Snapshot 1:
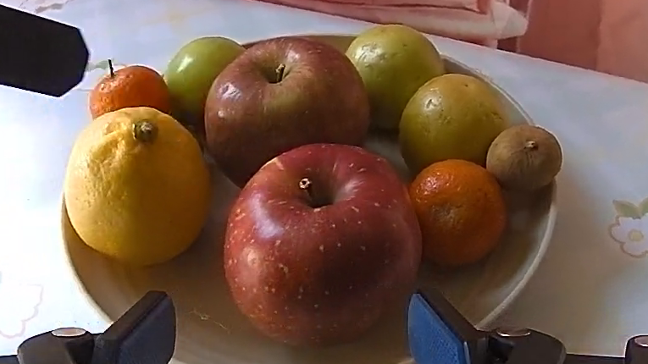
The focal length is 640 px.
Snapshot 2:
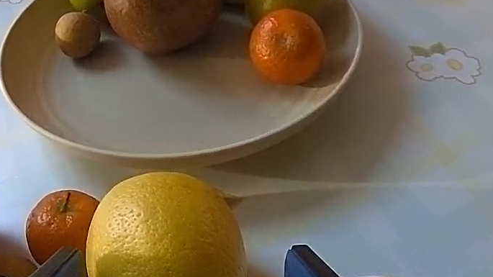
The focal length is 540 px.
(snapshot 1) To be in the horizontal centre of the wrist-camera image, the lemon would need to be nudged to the right.
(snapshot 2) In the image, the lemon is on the left.
